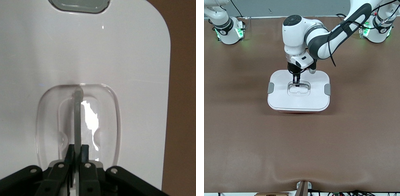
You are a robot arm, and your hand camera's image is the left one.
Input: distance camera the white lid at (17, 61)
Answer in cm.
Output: 15.8cm
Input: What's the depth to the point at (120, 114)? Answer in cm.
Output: 20.4cm
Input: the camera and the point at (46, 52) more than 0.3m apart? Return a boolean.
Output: False
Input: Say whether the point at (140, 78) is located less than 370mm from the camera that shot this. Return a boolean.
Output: True
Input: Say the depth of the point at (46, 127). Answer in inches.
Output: 6.9in
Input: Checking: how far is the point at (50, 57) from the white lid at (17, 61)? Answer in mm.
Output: 33mm
